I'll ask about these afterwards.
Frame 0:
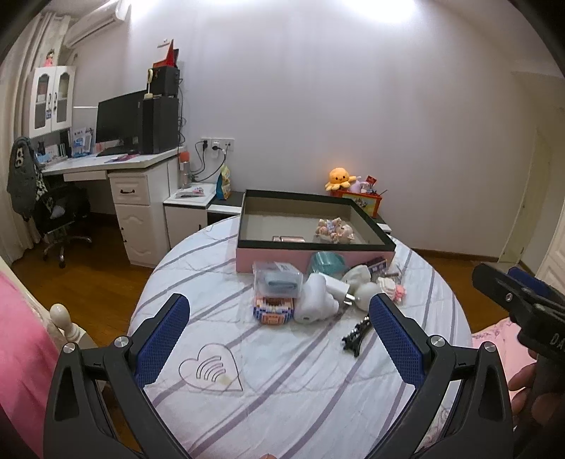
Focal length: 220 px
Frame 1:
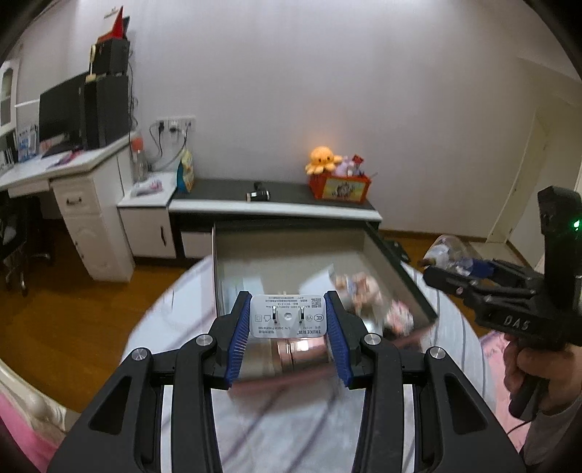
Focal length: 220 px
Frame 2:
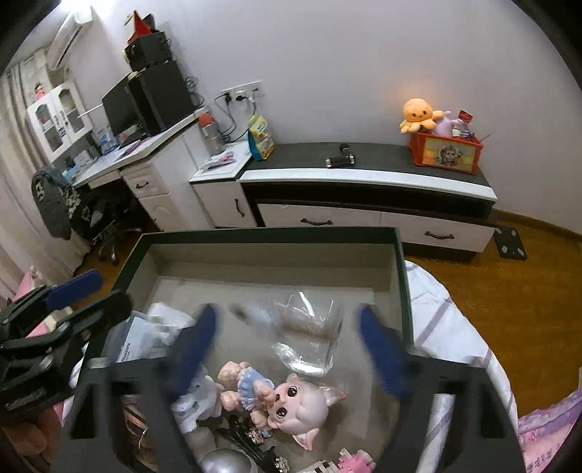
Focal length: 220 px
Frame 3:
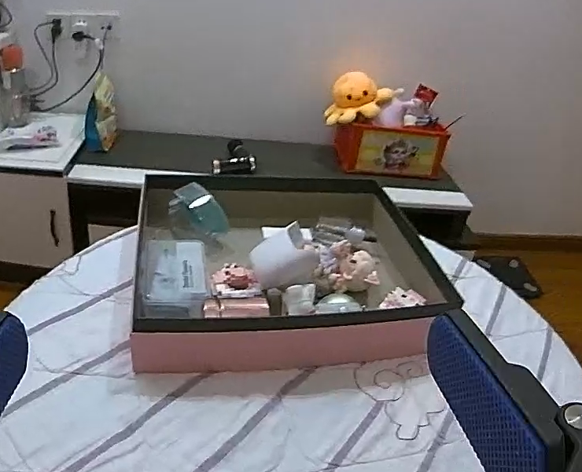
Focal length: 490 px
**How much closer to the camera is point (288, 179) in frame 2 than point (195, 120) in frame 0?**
0.42 m

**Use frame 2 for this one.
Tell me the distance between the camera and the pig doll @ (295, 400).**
0.12 m

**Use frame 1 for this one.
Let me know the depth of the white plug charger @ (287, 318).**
0.10 m

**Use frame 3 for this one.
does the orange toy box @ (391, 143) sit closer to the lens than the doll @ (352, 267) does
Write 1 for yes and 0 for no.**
0

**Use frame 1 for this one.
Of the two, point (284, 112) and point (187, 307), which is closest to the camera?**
point (187, 307)

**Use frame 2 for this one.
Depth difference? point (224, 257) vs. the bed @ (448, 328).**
0.08 m

